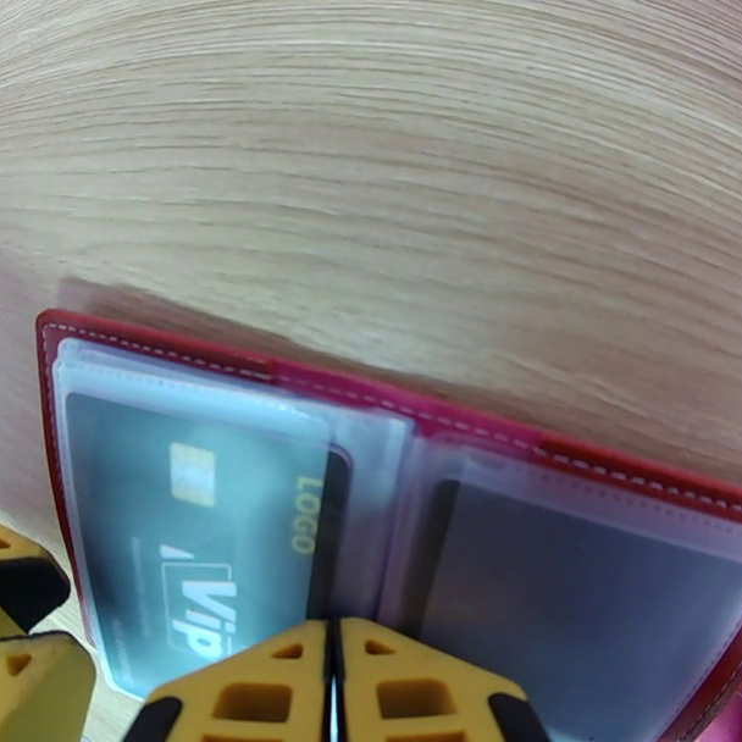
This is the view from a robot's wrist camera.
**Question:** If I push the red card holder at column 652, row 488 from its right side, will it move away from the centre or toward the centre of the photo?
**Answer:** toward the centre

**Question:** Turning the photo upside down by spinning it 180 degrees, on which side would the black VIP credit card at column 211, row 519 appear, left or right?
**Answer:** right

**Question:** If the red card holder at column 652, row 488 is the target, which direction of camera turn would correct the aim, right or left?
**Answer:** right

